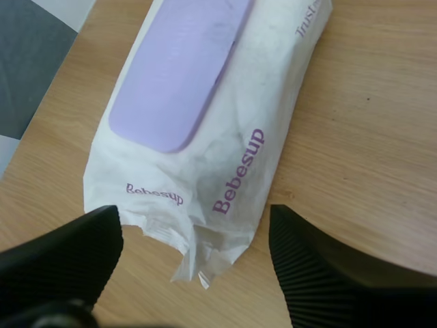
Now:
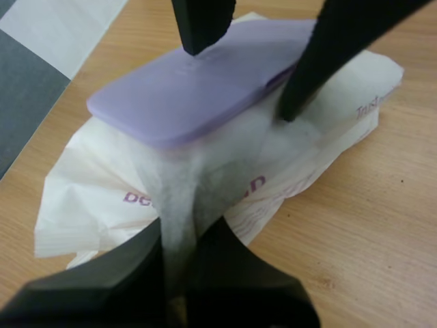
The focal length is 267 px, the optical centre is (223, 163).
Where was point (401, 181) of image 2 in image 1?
[368, 99]
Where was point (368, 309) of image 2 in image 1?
[321, 215]
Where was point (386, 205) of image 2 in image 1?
[349, 123]
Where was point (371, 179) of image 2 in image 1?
[339, 99]
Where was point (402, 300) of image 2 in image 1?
[352, 206]
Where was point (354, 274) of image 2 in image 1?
[313, 186]
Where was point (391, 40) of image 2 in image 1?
out of view
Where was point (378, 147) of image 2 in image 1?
[350, 68]
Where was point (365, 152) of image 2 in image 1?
[337, 73]
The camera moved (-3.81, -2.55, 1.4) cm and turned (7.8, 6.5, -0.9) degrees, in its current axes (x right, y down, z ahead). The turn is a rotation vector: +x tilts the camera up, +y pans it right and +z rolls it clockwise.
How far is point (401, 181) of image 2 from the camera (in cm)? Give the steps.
In image 1: (368, 99)
Lens distortion: small
Without the rotation = (368, 99) rotated by (-7.8, -6.5, 0.9) degrees = (329, 141)
Parallax in x = 329 − 401 = -72 px
Pixels from centre = 329 − 223 = 106 px
Depth = (focal length × move right − pixels from centre × move ahead) ÷ parallax = (267 × (-3.81) − 106 × 1.4) ÷ (-72) = (-1017.27 − 148.4) ÷ (-72) = -1165.67 ÷ (-72) = 16.2 cm
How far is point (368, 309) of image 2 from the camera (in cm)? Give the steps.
In image 1: (321, 215)
Lens distortion: small
Without the rotation = (321, 215) rotated by (-7.8, -6.5, 0.9) degrees = (290, 253)
Parallax in x = 290 − 368 = -78 px
Pixels from centre = 290 − 223 = 67 px
Depth = (focal length × move right − pixels from centre × move ahead) ÷ parallax = (267 × (-3.81) − 67 × 1.4) ÷ (-78) = (-1017.27 − 93.8) ÷ (-78) = -1111.07 ÷ (-78) = 14.2 cm
